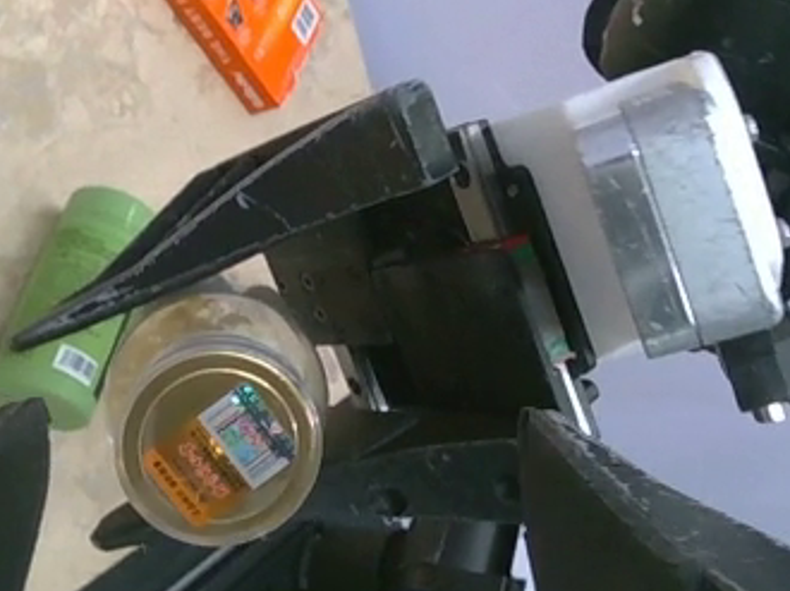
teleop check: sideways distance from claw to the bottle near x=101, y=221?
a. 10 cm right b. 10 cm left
b
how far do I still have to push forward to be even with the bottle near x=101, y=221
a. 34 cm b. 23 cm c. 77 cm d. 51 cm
b
